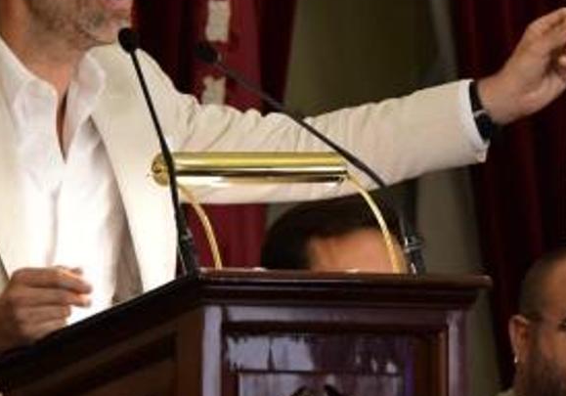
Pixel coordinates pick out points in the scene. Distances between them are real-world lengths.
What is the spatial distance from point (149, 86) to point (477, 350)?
5.24m

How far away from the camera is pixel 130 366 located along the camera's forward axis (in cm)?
616

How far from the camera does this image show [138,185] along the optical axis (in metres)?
7.37

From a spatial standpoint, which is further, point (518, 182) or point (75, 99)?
point (518, 182)

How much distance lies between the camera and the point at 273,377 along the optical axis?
5.91 m

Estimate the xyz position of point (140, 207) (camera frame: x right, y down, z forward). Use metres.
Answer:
(-0.22, 0.01, 7.33)

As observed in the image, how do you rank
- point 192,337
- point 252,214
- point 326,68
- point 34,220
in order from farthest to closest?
point 326,68, point 252,214, point 34,220, point 192,337

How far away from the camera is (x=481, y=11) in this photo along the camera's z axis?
12265 millimetres

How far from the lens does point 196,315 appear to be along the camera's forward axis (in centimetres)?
586

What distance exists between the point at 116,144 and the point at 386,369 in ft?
4.71

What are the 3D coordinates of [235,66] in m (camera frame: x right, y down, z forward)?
(-0.11, -0.32, 11.48)

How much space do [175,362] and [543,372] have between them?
248cm

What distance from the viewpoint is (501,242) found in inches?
484

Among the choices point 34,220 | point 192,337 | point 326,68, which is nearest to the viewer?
point 192,337

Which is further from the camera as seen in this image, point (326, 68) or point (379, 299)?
point (326, 68)

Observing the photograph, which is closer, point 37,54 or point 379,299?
point 379,299

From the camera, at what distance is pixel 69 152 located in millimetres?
7393

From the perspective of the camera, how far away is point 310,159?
676 centimetres

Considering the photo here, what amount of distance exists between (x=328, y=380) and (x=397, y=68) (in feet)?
26.2

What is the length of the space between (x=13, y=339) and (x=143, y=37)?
515 centimetres

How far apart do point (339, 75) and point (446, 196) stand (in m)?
1.20

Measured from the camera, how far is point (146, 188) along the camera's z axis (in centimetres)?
738

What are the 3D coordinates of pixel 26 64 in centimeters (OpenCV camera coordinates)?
(-40, -21, 744)
